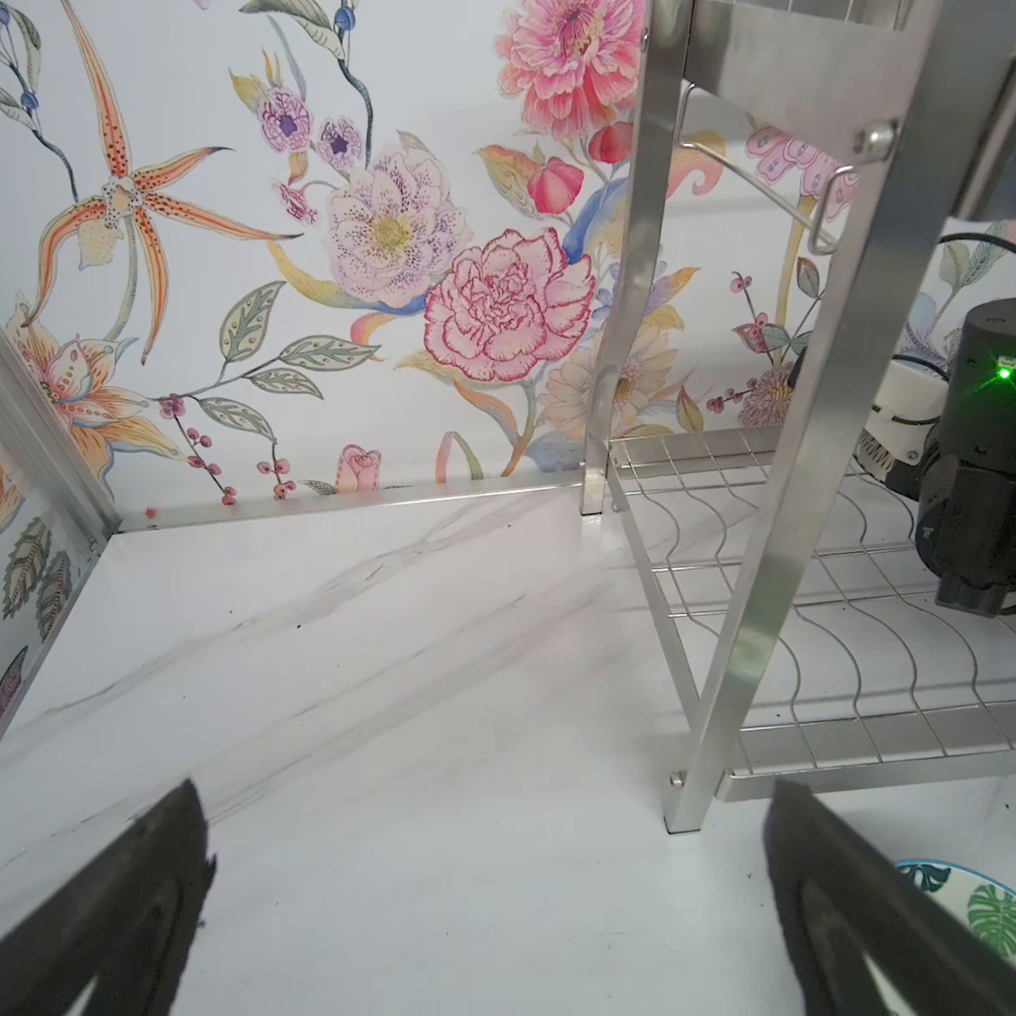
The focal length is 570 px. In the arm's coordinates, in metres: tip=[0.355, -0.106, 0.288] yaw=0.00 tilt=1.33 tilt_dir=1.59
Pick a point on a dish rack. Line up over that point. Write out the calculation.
Dish rack: pixel (983, 124)
Going straight down, the gripper lands: below the picture
Offset right in the picture ≈ 0.114 m
Offset up in the picture ≈ 0.104 m
Picture right, in the arm's axes = (cos(yaw), sin(yaw)) = (cos(0.00), sin(0.00)) = (1.000, 0.000)
Picture up, in the arm's axes = (-sin(yaw), cos(yaw)) = (0.000, 1.000)
Move = offset right × picture right + offset up × picture up = 0.114 × (1.000, 0.000) + 0.104 × (0.000, 1.000) = (0.114, 0.104) m
Target = tip + move = (0.355, -0.106) + (0.114, 0.104) = (0.469, -0.002) m
Length of the move = √(0.114² + 0.104²) = 0.154 m
Lined up before the move (within 0.02 m)? 0.154 ≥ 0.02, so no
